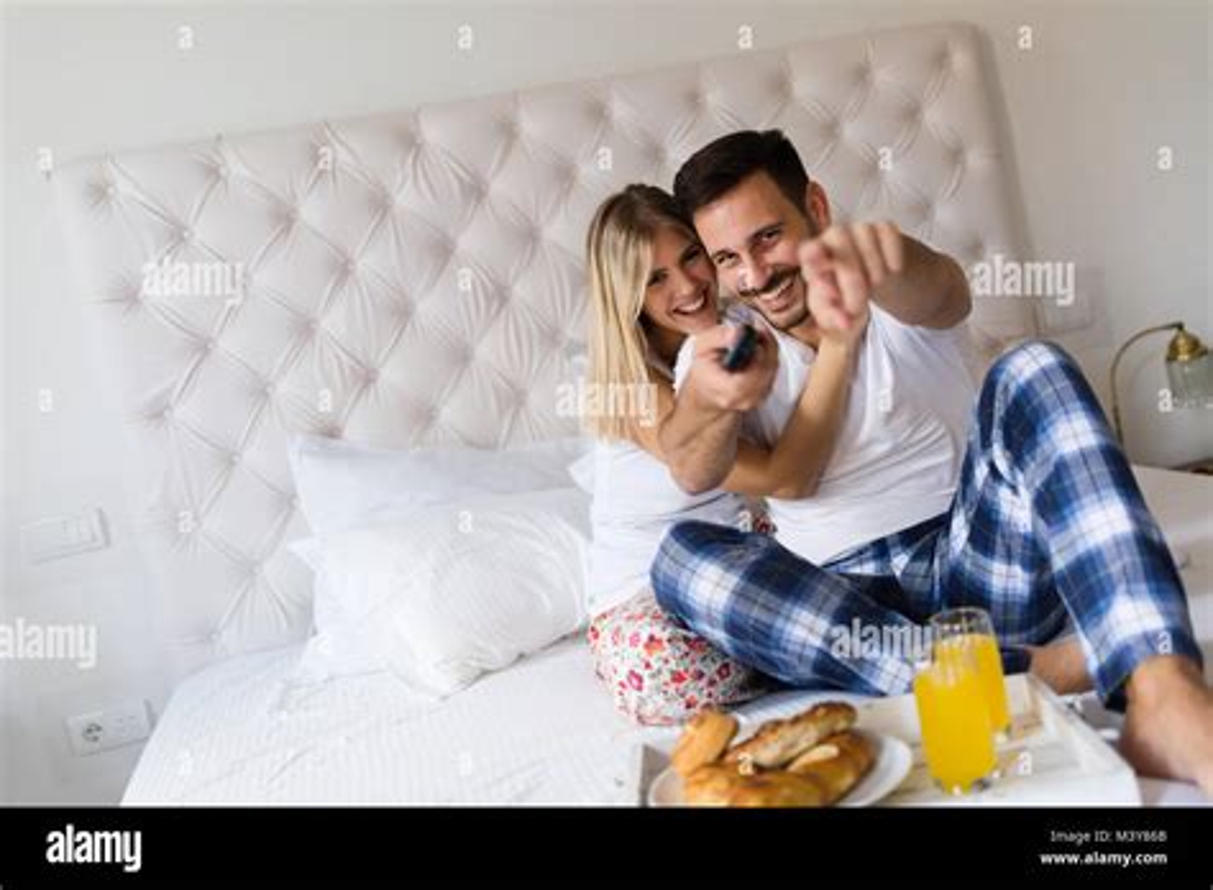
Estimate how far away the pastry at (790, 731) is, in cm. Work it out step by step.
Edge pixels: (735, 765), (849, 704)
Real size ≈ 9.9 cm
Apparent size = √((849 − 735)² + (765 − 704)²) = 129 px
Focal length ≈ 1430 px
Depth = focal length × real size ÷ apparent size = 1430 × 9.9 ÷ 129 = 109.7 cm
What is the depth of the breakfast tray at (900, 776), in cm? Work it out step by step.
Edge pixels: (633, 766), (1131, 766)
Real size ≈ 38.4 cm
Apparent size = 1131 − 633 = 498 px
Depth = focal length × real size ÷ apparent size = 1430 × 38.4 ÷ 498 = 110.3 cm
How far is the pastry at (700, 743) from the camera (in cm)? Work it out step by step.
Edge pixels: (723, 710), (679, 778)
Real size ≈ 6.3 cm
Apparent size = √((723 − 679)² + (778 − 710)²) = 81 px
Depth = focal length × real size ÷ apparent size = 1430 × 6.3 ÷ 81 = 111.2 cm
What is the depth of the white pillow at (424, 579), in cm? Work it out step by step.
Edge pixels: (313, 611), (586, 583)
Real size ≈ 34.6 cm
Apparent size = √((586 − 313)² + (611 − 583)²) = 274 px
Depth = focal length × real size ÷ apparent size = 1430 × 34.6 ÷ 274 = 180.6 cm
